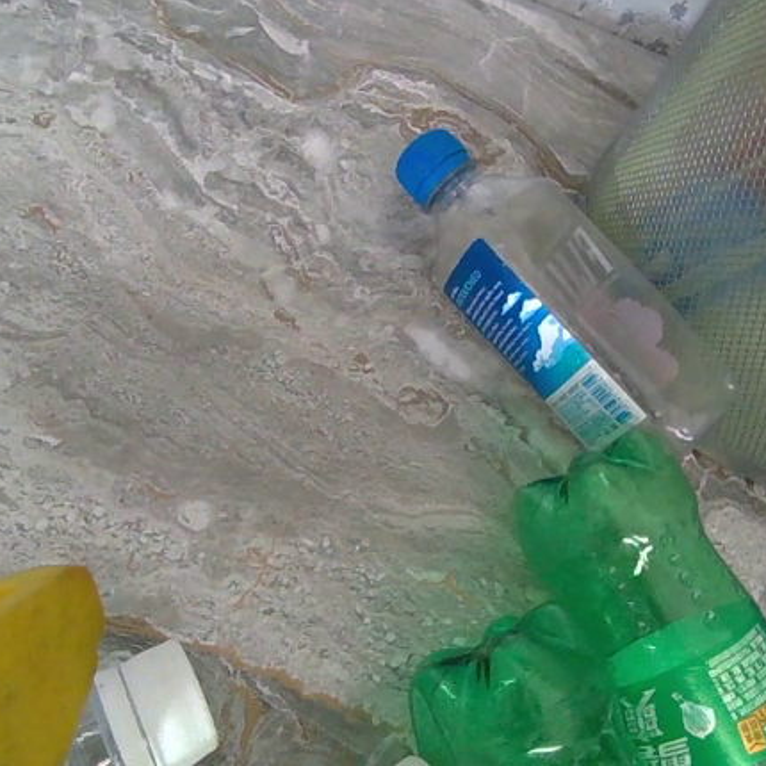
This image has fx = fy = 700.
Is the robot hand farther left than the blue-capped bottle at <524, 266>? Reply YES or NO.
YES
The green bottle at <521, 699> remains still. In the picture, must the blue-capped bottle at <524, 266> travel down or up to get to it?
down
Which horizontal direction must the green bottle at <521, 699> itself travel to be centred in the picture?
left
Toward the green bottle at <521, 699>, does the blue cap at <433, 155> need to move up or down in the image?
down
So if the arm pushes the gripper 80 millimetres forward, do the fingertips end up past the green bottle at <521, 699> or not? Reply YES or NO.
YES
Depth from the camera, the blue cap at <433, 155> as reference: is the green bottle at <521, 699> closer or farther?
closer
